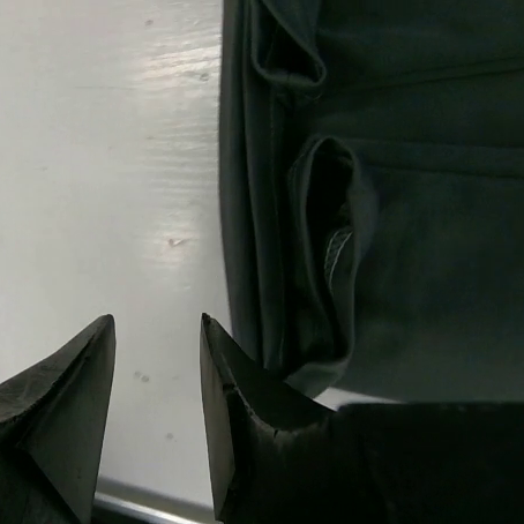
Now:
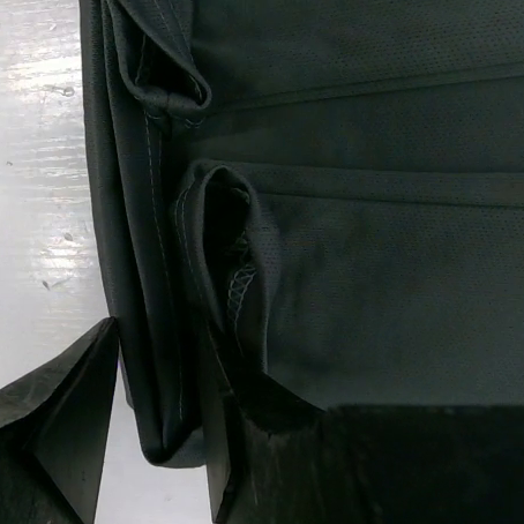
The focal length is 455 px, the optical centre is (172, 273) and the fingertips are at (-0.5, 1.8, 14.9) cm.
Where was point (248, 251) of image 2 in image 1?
[349, 214]
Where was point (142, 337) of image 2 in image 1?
[253, 286]
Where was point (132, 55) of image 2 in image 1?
[263, 41]
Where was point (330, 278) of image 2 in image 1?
[432, 248]
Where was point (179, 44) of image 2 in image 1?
[305, 30]
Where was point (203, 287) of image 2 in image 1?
[301, 242]
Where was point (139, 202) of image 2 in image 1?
[259, 169]
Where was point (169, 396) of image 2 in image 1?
[271, 339]
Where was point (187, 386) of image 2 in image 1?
[288, 330]
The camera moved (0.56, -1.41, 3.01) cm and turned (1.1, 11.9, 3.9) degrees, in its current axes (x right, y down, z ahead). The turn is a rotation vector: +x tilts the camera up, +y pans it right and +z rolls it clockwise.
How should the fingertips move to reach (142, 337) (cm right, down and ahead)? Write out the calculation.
Same point in image 1: (253, 286)
Lens distortion: small
With the camera's turn undone = (253, 286) rotated by (-1.1, -11.9, -3.9) degrees = (159, 292)
Disparity in y = 292 − 337 = -45 px
Pixels from centre = 292 − 273 = 19 px
Depth = (focal length × move down − pixels from centre × move ahead) ÷ disparity = (455 × (-1.41) − 19 × 3.01) ÷ (-45) = (-641.55 − 57.19) ÷ (-45) = -698.74 ÷ (-45) = 15.5 cm
Right of the camera = (x − centre x) × depth ÷ focal length = (142 − 172) × 15.5 ÷ 455 = -1.0 cm
Down from the camera = (y − centre y) × depth ÷ focal length = (337 − 273) × 15.5 ÷ 455 = 2.2 cm
Offset = (right, down, depth) − fingertips = (-1.0, 2.2, 15.5) − (-0.5, 1.8, 14.9) = (-0.5, 0.4, 0.6) cm
Is that point where the fingertips would close? yes
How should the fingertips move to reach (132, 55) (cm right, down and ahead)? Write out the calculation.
Same point in image 1: (263, 41)
Lens distortion: small, but the point shifts too little to triangulate reliably
Depth ≈ 14.1 cm
Right of the camera = (x − centre x) × depth ÷ focal length = (132 − 172) × 14.1 ÷ 455 = -1.2 cm
Down from the camera = (y − centre y) × depth ÷ focal length = (55 − 273) × 14.1 ÷ 455 = -6.8 cm
Offset = (right, down, depth) − fingertips = (-1.2, -6.8, 14.1) − (-0.5, 1.8, 14.9) = (-0.7, -8.6, -0.8) cm
Is that point where the fingertips would close? no
